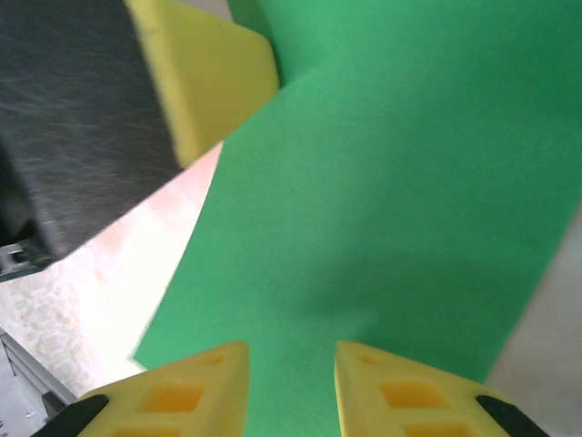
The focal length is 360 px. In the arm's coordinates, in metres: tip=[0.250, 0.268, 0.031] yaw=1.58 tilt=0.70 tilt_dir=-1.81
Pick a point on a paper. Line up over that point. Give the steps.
Paper: pixel (391, 182)
Spot straight below the gripper: (338, 321)
Offset right in the image ≈ 0.014 m
Offset up in the image ≈ 0.045 m
Image right, in the arm's axes = (cos(yaw), sin(yaw)) = (cos(1.58), sin(1.58)) = (-0.009, 1.000)
Image up, in the arm's axes = (-sin(yaw), cos(yaw)) = (-1.000, -0.009)
Move = offset right × image right + offset up × image up = 0.014 × (-0.009, 1.000) + 0.045 × (-1.000, -0.009) = (-0.045, 0.014) m
New position = tip + move = (0.250, 0.268) + (-0.045, 0.014) = (0.205, 0.282) m
Length of the move = √((-0.045)² + 0.014²) = 0.047 m
Lined up before the move (within 0.02 m)? 0.047 ≥ 0.02, so no
